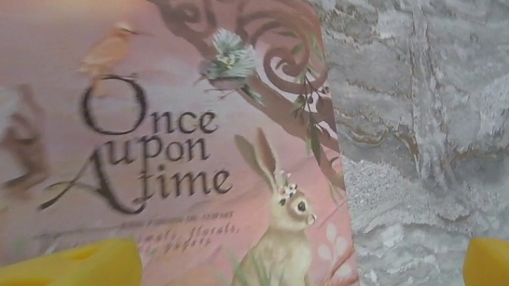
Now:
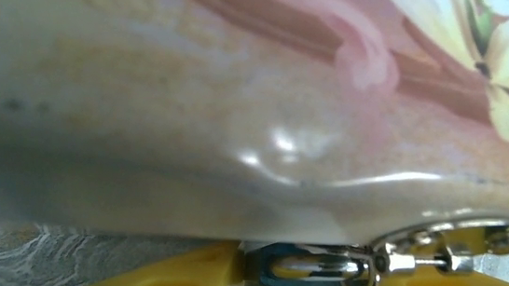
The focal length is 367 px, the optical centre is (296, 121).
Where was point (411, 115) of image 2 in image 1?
out of view
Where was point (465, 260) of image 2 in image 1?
out of view
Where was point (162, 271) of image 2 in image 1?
on the gripper
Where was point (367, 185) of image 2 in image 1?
out of view
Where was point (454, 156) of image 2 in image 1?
out of view
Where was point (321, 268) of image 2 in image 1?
out of view
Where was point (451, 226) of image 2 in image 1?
out of view
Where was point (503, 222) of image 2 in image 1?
out of view
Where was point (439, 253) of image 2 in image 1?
out of view
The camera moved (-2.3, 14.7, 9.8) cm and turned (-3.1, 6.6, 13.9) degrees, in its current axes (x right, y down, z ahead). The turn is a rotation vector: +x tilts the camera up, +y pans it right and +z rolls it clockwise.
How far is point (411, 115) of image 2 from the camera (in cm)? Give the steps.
In image 1: out of view, so can't triangulate
Depth ≈ 5.3 cm
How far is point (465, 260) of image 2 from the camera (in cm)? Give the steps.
In image 1: out of view, so can't triangulate
Depth ≈ 6.3 cm
